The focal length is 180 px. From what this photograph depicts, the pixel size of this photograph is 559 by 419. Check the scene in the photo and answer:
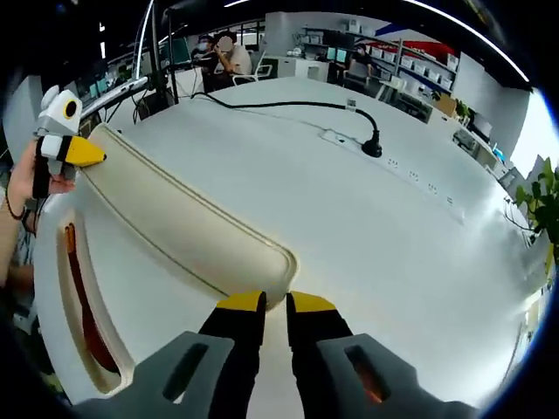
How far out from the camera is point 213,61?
5.022ft

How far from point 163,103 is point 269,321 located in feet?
2.396

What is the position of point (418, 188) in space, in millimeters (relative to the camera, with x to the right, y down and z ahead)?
(221, -33, 224)

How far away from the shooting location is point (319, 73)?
274.5 cm

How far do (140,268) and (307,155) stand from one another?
24.6cm

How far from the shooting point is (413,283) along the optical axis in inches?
5.13

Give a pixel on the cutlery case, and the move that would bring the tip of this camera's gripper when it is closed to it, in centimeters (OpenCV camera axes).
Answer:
(188, 231), offset (-7.3, -4.0, -1.1)

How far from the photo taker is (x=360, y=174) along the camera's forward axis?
0.231 metres

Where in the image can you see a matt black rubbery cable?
[297,103]

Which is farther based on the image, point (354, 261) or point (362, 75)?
point (362, 75)

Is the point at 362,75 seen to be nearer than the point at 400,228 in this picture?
No

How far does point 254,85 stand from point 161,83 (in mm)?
350

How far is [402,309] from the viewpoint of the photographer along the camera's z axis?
0.115 meters

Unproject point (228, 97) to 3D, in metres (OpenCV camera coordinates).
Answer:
(-0.142, -0.326, 0.453)

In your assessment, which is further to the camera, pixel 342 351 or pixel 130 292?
pixel 130 292

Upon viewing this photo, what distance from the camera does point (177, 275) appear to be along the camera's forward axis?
131 mm

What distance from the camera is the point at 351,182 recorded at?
21.7 centimetres

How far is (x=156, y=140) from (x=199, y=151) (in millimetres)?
129

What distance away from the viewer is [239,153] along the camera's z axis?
0.814ft

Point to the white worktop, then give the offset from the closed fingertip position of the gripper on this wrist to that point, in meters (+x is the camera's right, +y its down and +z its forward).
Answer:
[367,236], offset (0.078, -0.028, 0.038)
